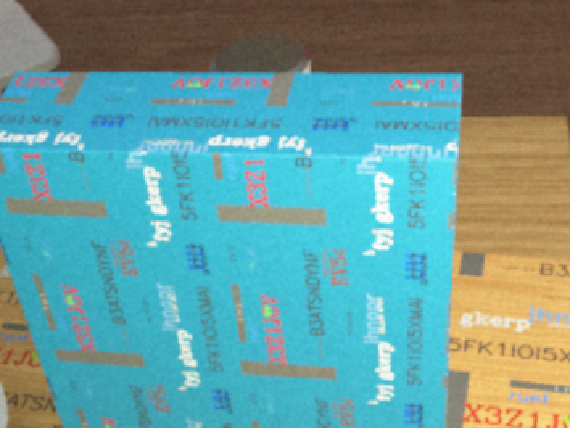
**What depth does the camera see the spot at (x=78, y=411) at?**
508 millimeters

**If you stretched a string from the spot at (x=438, y=230) straight to the spot at (x=45, y=251), how long would it be?**
167 millimeters

**What depth would a depth sensor at the camera report for the spot at (x=18, y=322)?**
730 millimeters

**Estimate, in the real 3D scene, the distance from the spot at (x=78, y=411) to the spot at (x=129, y=227).**
131 millimeters

